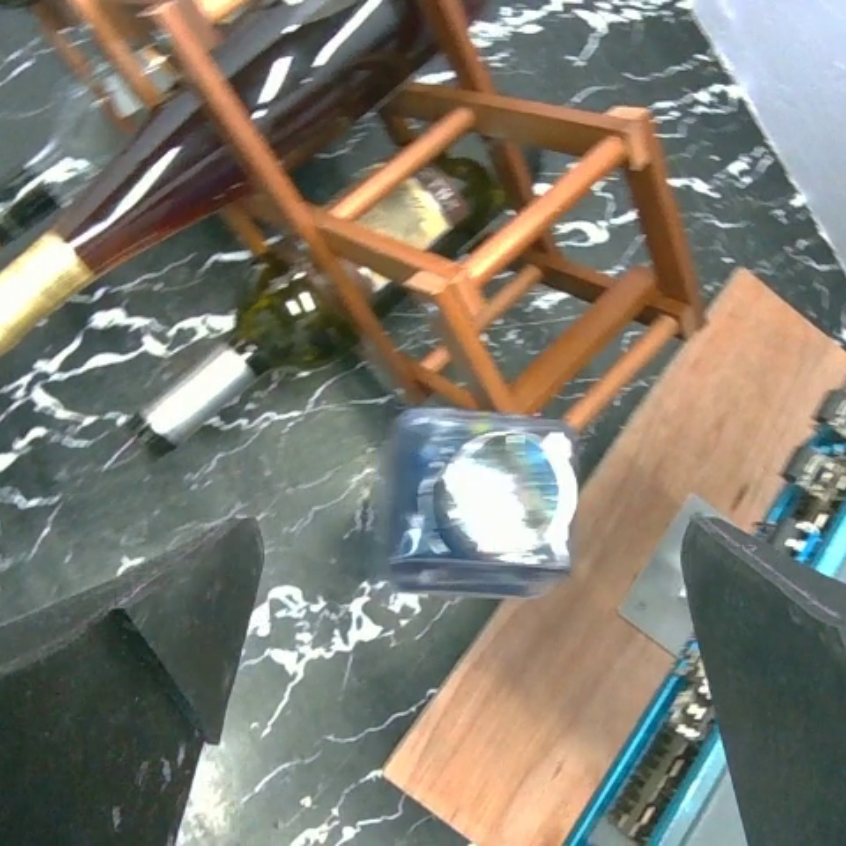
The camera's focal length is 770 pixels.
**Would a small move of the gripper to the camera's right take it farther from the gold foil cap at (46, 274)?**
yes

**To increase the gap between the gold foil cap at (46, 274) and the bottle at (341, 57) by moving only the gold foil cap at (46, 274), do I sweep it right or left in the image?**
left

